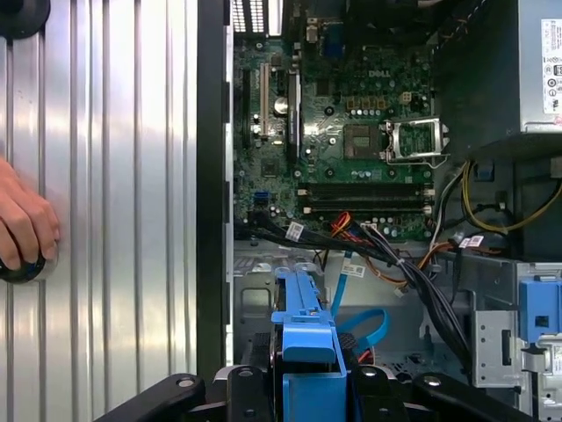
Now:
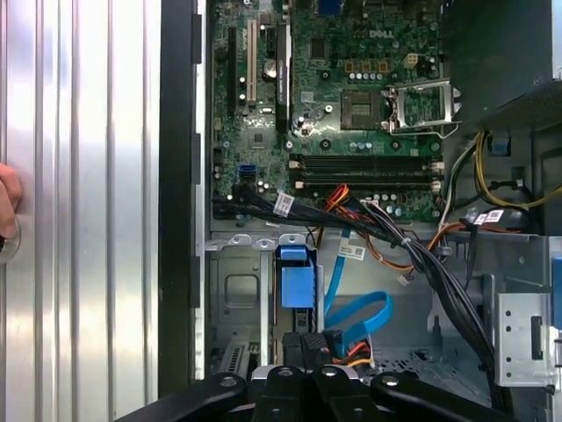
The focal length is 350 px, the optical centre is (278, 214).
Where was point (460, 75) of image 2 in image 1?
[449, 111]
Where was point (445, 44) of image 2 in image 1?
[436, 81]
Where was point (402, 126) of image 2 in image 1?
[398, 156]
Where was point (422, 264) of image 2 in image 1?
[414, 281]
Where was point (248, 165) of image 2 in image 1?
[262, 192]
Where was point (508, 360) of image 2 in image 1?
[483, 365]
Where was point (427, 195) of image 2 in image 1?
[420, 217]
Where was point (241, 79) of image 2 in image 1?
[255, 116]
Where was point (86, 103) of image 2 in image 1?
[115, 135]
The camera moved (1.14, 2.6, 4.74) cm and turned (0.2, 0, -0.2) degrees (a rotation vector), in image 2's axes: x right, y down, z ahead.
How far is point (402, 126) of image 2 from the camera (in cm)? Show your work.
Match in image 1: (398, 156)
Lens distortion: small
With the camera's turn undone = (398, 156) rotated by (-0.2, 0, 0.2) degrees = (398, 158)
Shift in y = 158 - 126 = 32 px
Pixels from centre = 158 - 214 = -56 px
Depth = (focal length · move down - pixels from centre · move ahead) / shift = (350 · 2.6 - (-56) · 4.74) / 32 = (910 - (-265.44)) / 32 = 1175.44 / 32 = 36.7 cm
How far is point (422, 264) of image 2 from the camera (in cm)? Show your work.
Match in image 1: (414, 281)
Lens distortion: small
With the camera's turn undone = (414, 281) rotated by (-0.2, 0, 0.2) degrees = (414, 283)
Shift in y = 283 - 264 = 19 px
Pixels from centre = 283 - 214 = 69 px
Depth = (focal length · move down - pixels from centre · move ahead) / shift = (350 · 2.6 - 69 · 4.74) / 19 = (910 - 327.06) / 19 = 582.94 / 19 = 30.7 cm
